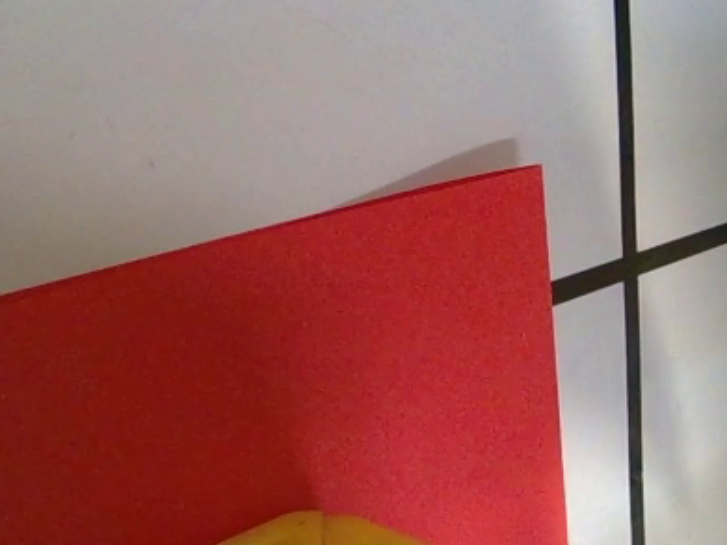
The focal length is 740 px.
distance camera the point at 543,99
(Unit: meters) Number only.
0.110
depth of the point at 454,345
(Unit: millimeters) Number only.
98
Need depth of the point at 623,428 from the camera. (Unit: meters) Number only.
0.132
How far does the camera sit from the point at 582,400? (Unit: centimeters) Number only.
12.4
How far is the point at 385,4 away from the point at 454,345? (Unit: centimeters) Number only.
4.4
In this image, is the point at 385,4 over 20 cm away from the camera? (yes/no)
no
